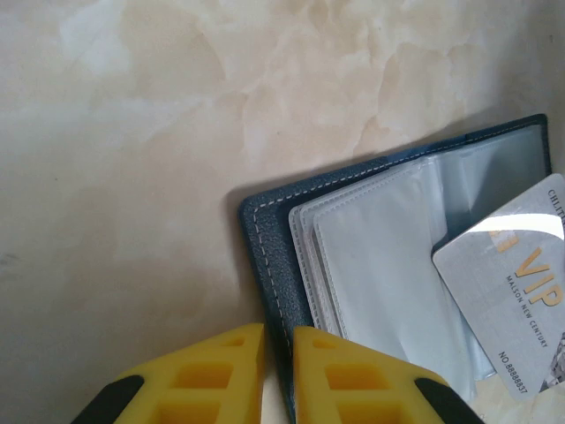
In this image, the depth of the silver-grey credit card seen at (516, 301) is roughly 5.2 in.
The camera sees the spot at pixel (531, 302) at a depth of 5.3 in.
The camera sees the spot at pixel (101, 261) at a depth of 3.0 in.
Along the camera's viewing axis, the spot at pixel (14, 339) is 2.7 in out.
Depth comparison of the spot at pixel (171, 75) and the spot at pixel (491, 211): the farther is the spot at pixel (491, 211).
In camera coordinates, the spot at pixel (368, 366) has a depth of 2.7 in.
Seen from the camera, the spot at pixel (501, 15) lies at a depth of 6.3 in.
The Euclidean distance from the spot at pixel (531, 302) to the spot at pixel (501, 15) measures 5.1 in.
